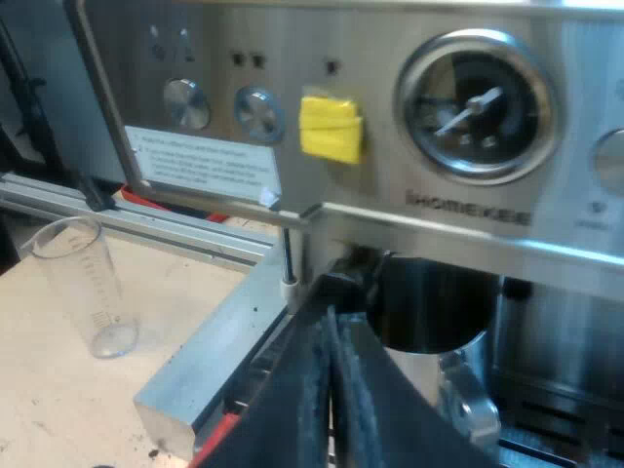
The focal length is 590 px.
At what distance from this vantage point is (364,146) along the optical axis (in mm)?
194

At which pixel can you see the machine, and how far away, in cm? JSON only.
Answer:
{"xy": [390, 127], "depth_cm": 18.6}

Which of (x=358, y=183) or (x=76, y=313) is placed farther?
(x=76, y=313)

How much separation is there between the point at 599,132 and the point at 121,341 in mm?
441

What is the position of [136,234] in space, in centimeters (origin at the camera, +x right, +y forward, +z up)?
(-20.1, 65.4, 1.1)

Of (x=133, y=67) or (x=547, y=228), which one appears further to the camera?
(x=133, y=67)

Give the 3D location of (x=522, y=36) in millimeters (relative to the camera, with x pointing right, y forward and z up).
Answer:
(51, 153, 53)

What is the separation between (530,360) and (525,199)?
0.706ft

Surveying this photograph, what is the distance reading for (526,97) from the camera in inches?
6.37

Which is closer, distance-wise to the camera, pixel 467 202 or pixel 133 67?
pixel 467 202

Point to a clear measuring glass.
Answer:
(88, 288)

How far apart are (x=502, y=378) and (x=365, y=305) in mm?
169

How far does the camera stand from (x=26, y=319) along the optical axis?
1.836 feet

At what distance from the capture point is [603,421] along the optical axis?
0.345 meters

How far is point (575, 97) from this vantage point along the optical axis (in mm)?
156

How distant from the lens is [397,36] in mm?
168

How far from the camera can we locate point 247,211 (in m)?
0.239

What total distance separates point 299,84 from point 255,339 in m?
0.273

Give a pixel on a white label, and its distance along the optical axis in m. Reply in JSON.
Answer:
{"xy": [200, 161], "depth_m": 0.235}

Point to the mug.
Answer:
(429, 341)

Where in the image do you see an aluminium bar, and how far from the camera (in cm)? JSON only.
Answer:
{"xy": [205, 361], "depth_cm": 42.2}

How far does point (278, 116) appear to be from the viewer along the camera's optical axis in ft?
0.669
